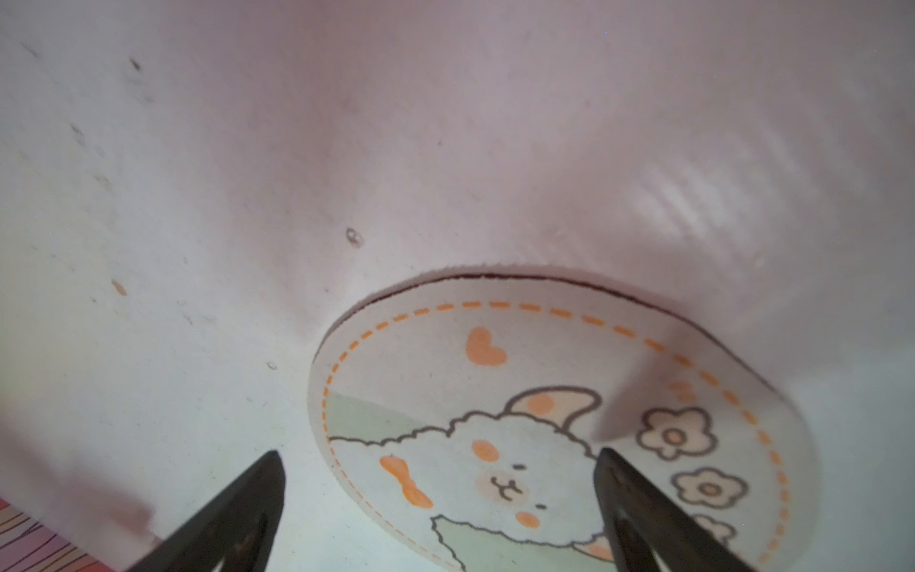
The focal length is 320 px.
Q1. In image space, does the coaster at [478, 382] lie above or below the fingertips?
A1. above

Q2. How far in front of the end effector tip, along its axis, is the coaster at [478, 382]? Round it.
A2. 2 cm

